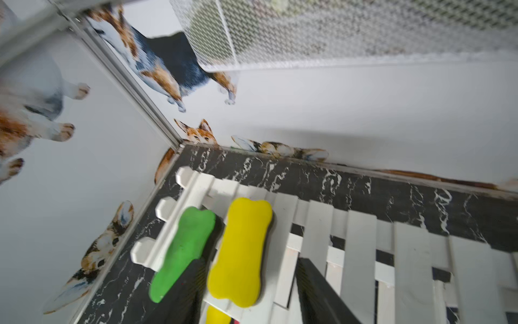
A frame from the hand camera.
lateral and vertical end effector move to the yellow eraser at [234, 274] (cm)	left 1.7 / down 3.6
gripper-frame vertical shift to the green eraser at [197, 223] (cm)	down 2.7
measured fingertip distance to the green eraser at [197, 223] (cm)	8.4
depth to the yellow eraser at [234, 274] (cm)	13.0
